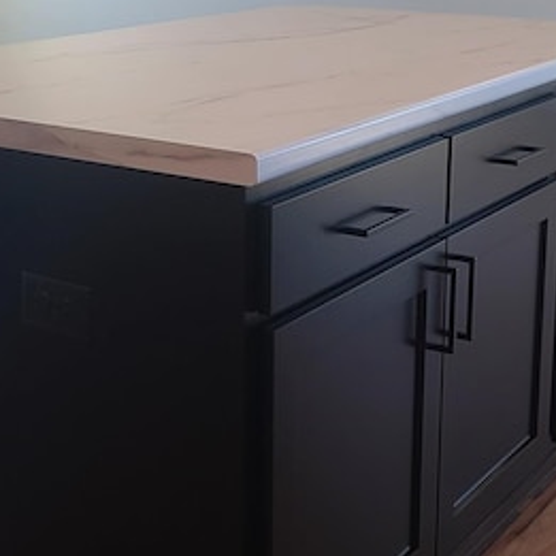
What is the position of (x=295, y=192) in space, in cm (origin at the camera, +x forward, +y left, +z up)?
(153, -2, 10)

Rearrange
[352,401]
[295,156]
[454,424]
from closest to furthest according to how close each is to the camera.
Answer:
[295,156] < [352,401] < [454,424]

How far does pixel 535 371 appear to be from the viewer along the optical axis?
2.35 m

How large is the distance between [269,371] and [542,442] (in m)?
1.06

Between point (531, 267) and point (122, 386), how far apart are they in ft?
2.96

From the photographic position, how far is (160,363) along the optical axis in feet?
5.18

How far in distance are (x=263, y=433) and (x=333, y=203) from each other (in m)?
0.30

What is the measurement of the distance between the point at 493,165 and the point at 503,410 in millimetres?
474

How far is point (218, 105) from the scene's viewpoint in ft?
5.44

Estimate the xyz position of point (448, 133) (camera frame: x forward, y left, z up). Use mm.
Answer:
(1880, -258, 219)

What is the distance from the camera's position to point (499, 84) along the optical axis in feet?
6.40

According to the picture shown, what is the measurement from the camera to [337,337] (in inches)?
65.7

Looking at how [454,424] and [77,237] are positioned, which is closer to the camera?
[77,237]

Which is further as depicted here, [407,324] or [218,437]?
[407,324]

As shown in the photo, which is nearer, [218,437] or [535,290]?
[218,437]

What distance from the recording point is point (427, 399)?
1929 millimetres

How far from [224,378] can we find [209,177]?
10.2 inches

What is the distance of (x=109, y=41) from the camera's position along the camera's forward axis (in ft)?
7.49

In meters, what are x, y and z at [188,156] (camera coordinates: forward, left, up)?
(1.43, 0.10, 0.14)

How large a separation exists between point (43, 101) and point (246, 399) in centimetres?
49

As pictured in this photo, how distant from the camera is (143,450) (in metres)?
1.63

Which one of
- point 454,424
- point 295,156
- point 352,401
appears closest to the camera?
point 295,156

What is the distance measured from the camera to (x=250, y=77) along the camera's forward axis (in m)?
1.89
